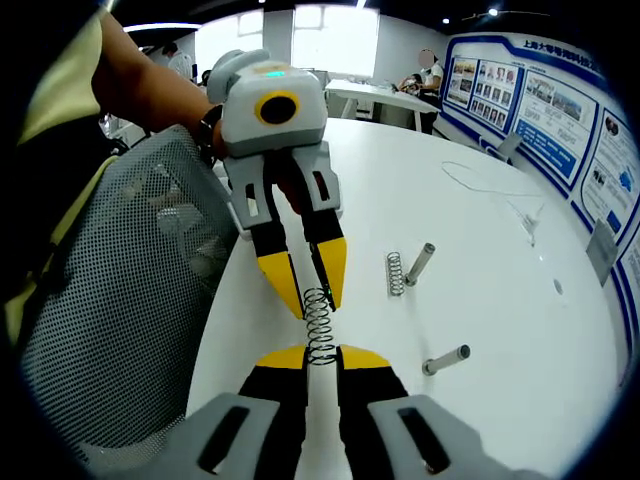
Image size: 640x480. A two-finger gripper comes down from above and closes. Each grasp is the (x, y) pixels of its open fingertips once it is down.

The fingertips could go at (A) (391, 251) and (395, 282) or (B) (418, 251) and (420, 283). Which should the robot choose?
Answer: B

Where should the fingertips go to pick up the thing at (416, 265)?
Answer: [[417, 248], [420, 287]]

